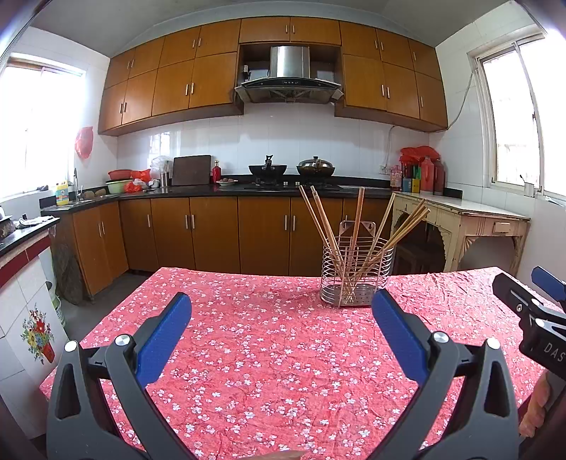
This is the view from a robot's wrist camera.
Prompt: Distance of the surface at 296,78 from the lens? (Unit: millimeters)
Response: 1350 millimeters.

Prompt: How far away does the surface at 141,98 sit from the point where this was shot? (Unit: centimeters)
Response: 144.6 centimeters.

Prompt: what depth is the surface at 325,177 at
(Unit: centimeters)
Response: 169.3 centimeters.

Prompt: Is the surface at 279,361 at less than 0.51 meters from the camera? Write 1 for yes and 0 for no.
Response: 1

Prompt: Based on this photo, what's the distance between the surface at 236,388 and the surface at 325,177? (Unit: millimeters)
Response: 1645 millimeters.

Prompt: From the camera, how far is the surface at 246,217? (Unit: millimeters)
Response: 1518 millimeters.

